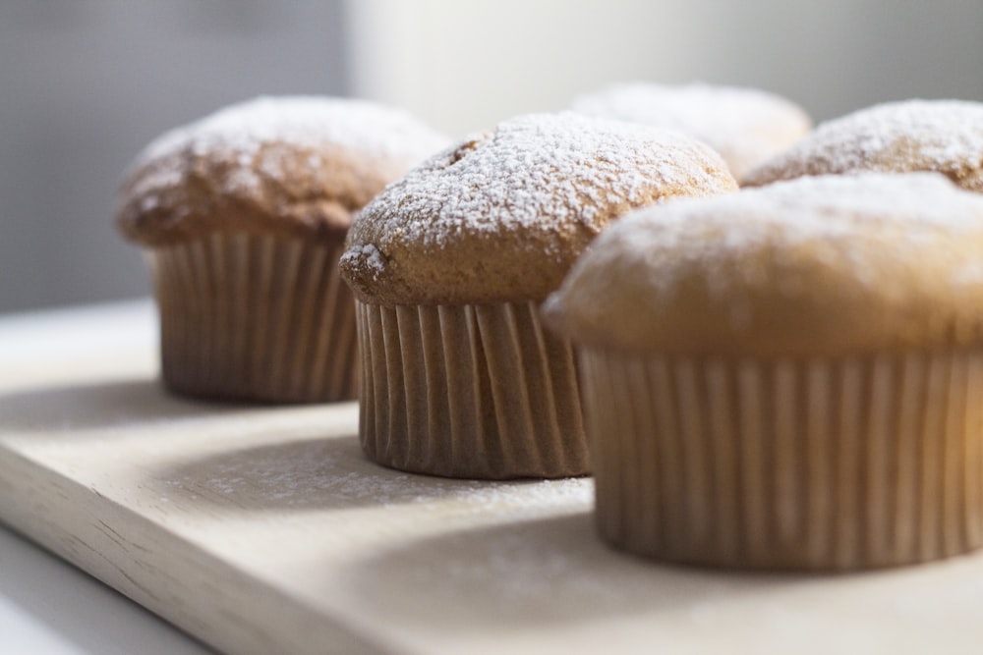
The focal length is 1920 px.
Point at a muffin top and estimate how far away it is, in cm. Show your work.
Position in the image: (515, 209)
Edges: (341, 268), (701, 144)
Size in the image = √((701 - 341)² + (268 - 144)²) = 381 px
Physical size ≈ 6.6 cm
Distance = focal length × physical size / size in the image = 1920 × 6.6 / 381 = 33.3 cm
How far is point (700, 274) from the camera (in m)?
0.273
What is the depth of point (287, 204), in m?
0.416
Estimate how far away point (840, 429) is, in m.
0.276
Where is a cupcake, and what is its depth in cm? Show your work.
Position in the image: (491, 290)
Edges: (391, 466), (595, 119)
Size in the image = √((595 - 391)² + (466 - 119)²) = 403 px
Physical size ≈ 7.0 cm
Distance = focal length × physical size / size in the image = 1920 × 7.0 / 403 = 33.3 cm
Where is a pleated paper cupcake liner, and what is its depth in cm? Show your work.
Position in the image: (468, 393)
Edges: (362, 359), (582, 424)
Size in the image = √((582 - 362)² + (424 - 359)²) = 229 px
Physical size ≈ 4.0 cm
Distance = focal length × physical size / size in the image = 1920 × 4.0 / 229 = 33.5 cm
